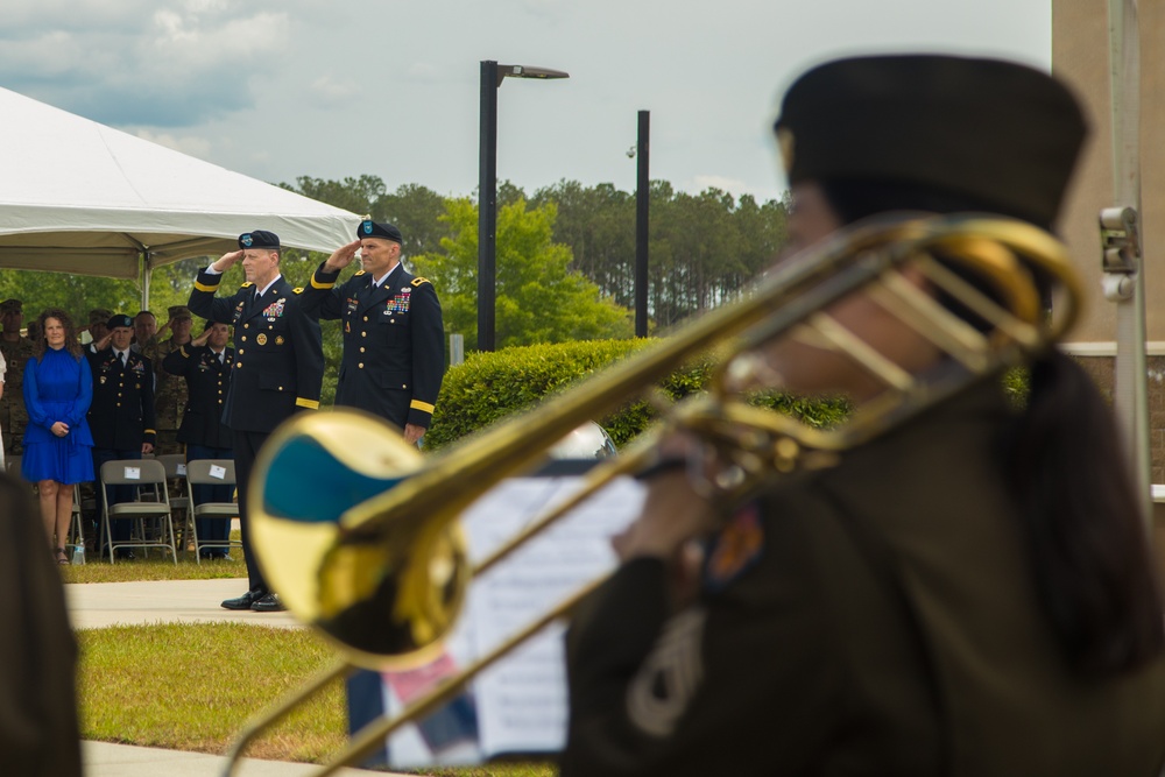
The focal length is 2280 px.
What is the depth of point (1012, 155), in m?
1.81
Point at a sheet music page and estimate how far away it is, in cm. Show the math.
Position in the image: (513, 605)
Opposite edges: (461, 761), (576, 477)
Span in pixels = √((576 − 461)² + (761 − 477)²) = 306 px
Actual span ≈ 27.0 cm
Depth = focal length × actual span ÷ span in pixels = 2280 × 27.0 ÷ 306 = 201.2 cm
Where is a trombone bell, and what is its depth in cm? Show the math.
Position in the image: (338, 545)
Opposite edges: (289, 424), (424, 662)
Span in pixels = √((424 − 289)² + (662 − 424)²) = 274 px
Actual span ≈ 21.8 cm
Depth = focal length × actual span ÷ span in pixels = 2280 × 21.8 ÷ 274 = 181.4 cm
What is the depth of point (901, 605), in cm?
174.7
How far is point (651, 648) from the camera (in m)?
1.77
